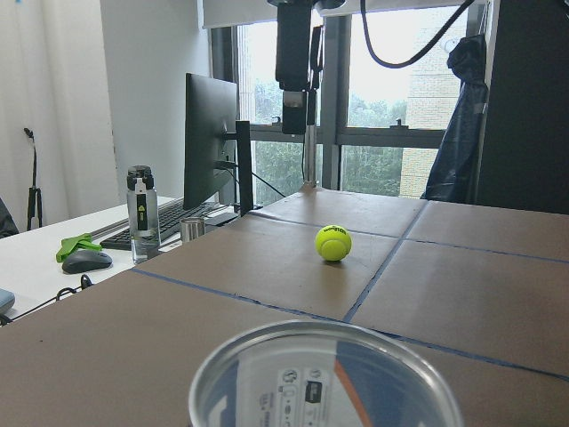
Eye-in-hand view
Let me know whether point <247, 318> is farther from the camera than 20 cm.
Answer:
Yep
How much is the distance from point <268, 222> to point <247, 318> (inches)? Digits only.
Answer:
18.9
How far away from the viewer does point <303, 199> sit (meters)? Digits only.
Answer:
1.278
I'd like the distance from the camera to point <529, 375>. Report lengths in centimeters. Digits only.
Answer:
45.3
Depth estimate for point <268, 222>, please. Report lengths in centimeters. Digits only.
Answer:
103.9
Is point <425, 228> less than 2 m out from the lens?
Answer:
Yep
